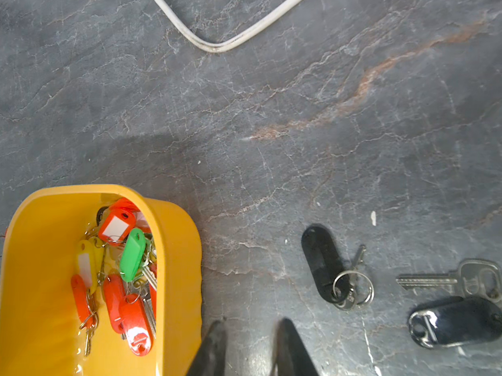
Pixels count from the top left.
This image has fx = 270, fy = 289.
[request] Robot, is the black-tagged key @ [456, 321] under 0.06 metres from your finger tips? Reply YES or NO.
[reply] NO
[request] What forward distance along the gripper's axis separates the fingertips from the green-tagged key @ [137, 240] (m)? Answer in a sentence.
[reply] It's 0.121 metres.
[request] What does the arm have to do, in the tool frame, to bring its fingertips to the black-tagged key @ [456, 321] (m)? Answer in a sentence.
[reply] Go 0.118 metres to the right, 0.055 metres down and 0.043 metres forward.
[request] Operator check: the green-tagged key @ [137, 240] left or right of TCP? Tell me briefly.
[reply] Looks like left.
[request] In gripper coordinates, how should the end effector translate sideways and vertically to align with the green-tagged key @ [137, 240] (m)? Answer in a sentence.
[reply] The alignment correction needed for the green-tagged key @ [137, 240] in the gripper's frame is 0.100 metres to the left and 0.066 metres down.
